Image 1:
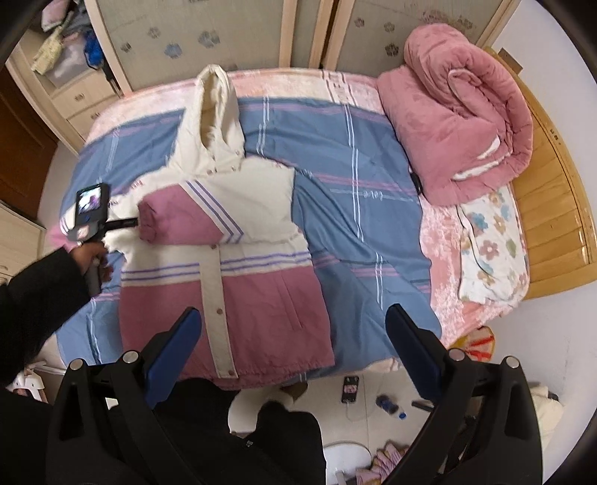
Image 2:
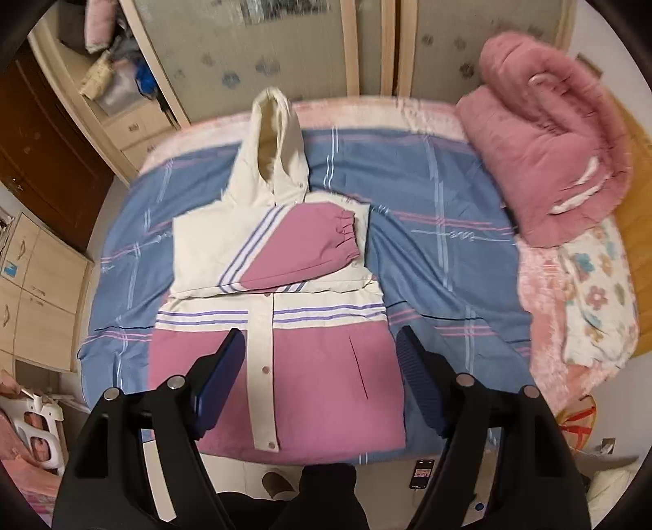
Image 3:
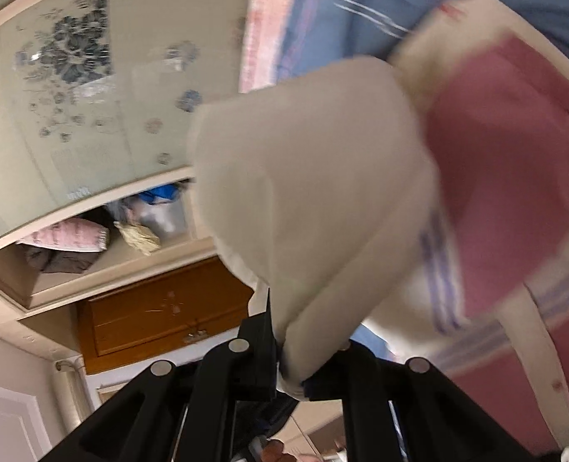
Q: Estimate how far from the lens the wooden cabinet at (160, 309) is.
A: About 189.1 cm
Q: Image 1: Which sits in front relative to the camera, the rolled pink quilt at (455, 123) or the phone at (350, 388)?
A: The rolled pink quilt
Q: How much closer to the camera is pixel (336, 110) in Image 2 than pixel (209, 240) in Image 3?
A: 58.6 cm
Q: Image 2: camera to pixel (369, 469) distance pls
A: About 72.2 cm
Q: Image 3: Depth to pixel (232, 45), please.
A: About 61.6 cm
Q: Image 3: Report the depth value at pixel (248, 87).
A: About 69.5 cm
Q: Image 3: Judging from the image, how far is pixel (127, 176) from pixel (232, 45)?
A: About 57.3 cm
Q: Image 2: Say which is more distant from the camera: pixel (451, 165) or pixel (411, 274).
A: Pixel (451, 165)
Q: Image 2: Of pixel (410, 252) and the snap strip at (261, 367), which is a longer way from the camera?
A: Pixel (410, 252)
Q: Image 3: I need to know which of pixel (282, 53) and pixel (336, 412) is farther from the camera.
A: Pixel (336, 412)
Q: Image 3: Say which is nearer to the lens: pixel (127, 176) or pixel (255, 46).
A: Pixel (255, 46)
